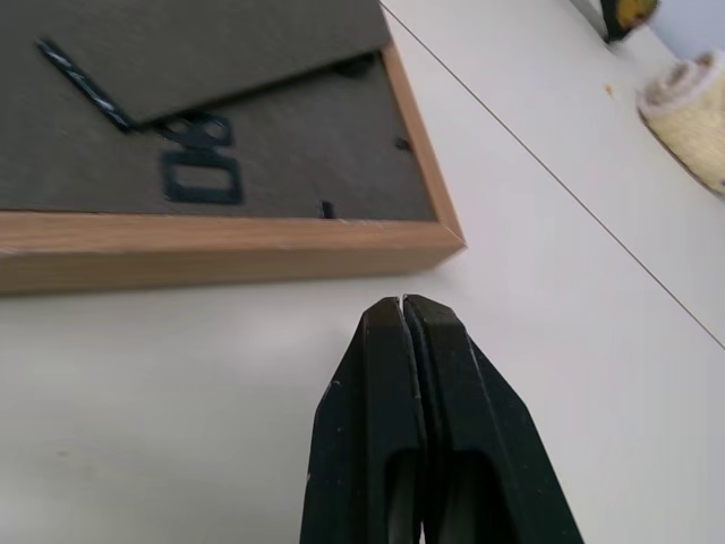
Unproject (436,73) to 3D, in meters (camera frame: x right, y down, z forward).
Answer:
(0.041, -0.104, 0.233)

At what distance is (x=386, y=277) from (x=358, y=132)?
0.169ft

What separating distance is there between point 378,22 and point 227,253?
121 millimetres

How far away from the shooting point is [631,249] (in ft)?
0.86

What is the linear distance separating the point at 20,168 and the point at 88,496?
0.07 meters

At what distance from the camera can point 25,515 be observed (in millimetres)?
84

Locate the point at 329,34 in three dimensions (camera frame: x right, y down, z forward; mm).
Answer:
(-10, -83, 156)

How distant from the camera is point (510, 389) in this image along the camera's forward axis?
0.07m

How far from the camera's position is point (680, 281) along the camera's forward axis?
0.923 ft

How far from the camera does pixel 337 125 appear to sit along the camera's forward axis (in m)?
0.15

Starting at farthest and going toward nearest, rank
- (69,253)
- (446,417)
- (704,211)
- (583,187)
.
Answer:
(704,211) > (583,187) > (69,253) > (446,417)

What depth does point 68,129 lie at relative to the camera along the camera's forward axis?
0.334ft

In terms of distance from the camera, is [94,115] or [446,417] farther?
[94,115]

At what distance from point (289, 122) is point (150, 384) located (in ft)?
0.28

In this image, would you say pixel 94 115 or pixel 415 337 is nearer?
pixel 415 337

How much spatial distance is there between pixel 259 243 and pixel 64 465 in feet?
0.20

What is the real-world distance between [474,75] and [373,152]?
0.14 m

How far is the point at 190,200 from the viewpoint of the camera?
11.1 cm

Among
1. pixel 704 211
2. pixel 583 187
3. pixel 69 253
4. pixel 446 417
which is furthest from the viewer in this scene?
pixel 704 211

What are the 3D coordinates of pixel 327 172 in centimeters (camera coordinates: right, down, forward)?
(-0.9, -3.1, 14.0)

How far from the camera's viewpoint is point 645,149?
0.35 metres

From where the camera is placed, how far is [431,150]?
17.0cm

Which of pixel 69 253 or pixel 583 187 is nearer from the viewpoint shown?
pixel 69 253
